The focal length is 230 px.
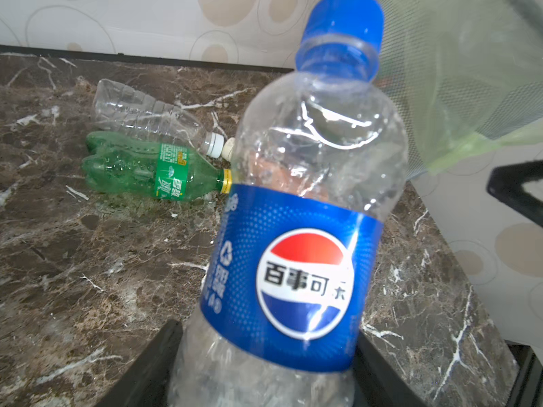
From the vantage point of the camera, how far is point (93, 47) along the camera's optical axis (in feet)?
1.10

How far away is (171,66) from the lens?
0.37 m

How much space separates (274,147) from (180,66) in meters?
0.41

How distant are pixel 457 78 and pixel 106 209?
1.240ft

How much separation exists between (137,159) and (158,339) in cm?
20.2

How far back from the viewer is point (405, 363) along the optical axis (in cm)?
35.8

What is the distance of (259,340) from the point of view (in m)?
0.06

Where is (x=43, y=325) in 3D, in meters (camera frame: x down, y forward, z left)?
(0.102, 0.192, 0.204)

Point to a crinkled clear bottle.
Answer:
(302,282)

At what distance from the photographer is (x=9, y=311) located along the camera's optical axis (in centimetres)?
18.6

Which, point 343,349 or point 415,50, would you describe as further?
point 415,50

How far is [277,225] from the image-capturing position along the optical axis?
0.06 meters

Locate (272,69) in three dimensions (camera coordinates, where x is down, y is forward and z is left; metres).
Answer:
(-0.275, 0.505, -0.001)

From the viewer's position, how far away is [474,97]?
0.23 meters

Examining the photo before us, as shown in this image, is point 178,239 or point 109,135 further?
point 178,239

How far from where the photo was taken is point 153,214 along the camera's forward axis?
271 millimetres

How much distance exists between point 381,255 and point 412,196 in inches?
7.92

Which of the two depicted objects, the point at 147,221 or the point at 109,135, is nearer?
the point at 109,135
